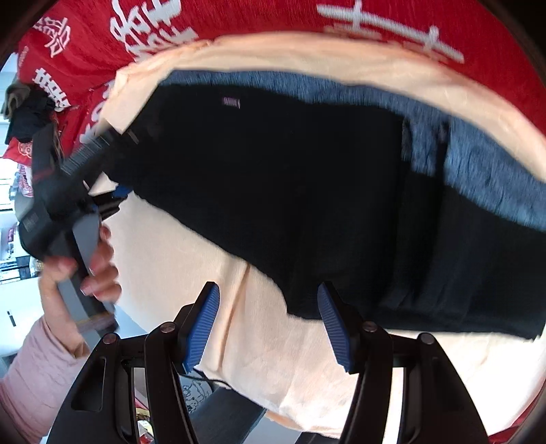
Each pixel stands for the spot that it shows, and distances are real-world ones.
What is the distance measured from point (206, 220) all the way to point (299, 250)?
0.10 m

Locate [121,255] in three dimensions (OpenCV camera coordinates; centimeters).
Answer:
(-25.1, 4.3, 30.1)

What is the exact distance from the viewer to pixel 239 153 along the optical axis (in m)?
0.20

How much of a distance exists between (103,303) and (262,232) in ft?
0.55

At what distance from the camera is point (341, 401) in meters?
0.16

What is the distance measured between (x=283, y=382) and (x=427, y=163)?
25.1 centimetres

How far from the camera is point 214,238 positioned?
215 millimetres

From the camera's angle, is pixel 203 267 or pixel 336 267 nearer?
pixel 336 267

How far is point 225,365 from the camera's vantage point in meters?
0.23

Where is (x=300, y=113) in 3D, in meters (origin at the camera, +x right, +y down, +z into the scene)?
(0.032, -0.110, 0.174)

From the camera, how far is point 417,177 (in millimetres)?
122

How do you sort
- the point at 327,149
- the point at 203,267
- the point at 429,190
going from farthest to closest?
the point at 203,267, the point at 327,149, the point at 429,190

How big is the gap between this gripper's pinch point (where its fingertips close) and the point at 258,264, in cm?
7.1

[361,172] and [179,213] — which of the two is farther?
[179,213]

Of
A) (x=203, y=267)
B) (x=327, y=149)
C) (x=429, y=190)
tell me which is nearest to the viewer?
(x=429, y=190)

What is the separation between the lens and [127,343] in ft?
0.21

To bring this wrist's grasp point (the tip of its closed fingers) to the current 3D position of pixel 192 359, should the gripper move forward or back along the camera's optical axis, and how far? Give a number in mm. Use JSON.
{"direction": "back", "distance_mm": 60}

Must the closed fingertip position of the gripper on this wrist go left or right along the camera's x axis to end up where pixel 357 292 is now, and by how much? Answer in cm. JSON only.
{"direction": "right", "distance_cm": 6.8}

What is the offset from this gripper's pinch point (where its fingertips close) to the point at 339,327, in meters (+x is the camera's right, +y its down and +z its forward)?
(0.030, 0.005, -0.049)

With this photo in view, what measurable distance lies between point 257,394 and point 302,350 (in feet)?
0.34

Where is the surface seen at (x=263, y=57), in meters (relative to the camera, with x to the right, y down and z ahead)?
(-0.004, -0.212, 0.192)

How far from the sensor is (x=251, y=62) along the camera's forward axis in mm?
196

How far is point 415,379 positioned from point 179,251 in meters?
0.25

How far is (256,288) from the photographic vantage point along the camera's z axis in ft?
0.67

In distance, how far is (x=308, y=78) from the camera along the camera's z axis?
0.552ft

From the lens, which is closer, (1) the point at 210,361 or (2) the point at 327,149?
(2) the point at 327,149

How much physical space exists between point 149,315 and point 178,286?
0.331ft
